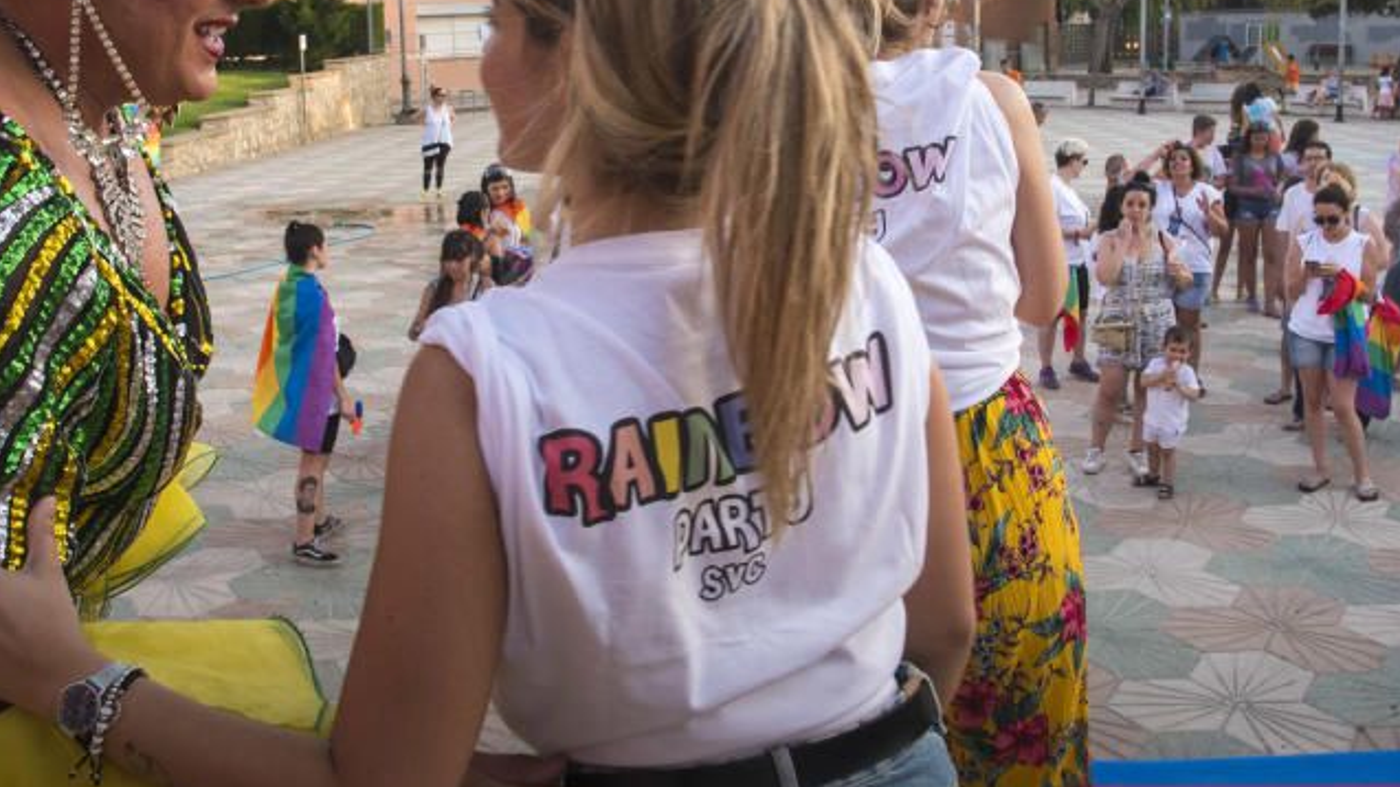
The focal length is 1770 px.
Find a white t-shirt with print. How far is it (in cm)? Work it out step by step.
Location: (686, 513)
Edge pixels: (594, 245), (770, 746)
Size in the image = sqrt((770 - 594)^2 + (746 - 245)^2) = 531 px
Real size: about 36.5 cm
Depth = focal length * real size / size in the image = 1770 * 36.5 / 531 = 121.7 cm
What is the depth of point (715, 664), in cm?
121.4
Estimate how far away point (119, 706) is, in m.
1.213
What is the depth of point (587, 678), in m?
1.196
